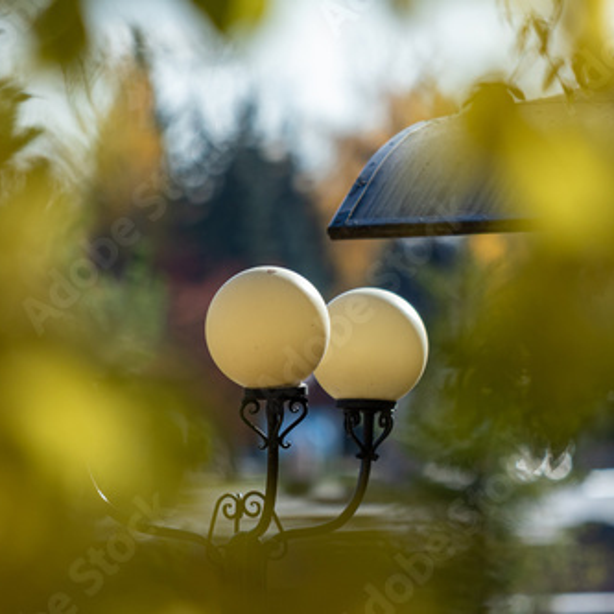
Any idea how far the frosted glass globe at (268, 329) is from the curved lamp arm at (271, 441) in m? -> 0.32
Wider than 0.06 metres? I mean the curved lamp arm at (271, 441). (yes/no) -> yes
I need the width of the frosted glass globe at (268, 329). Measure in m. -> 0.30
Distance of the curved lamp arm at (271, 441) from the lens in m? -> 4.81
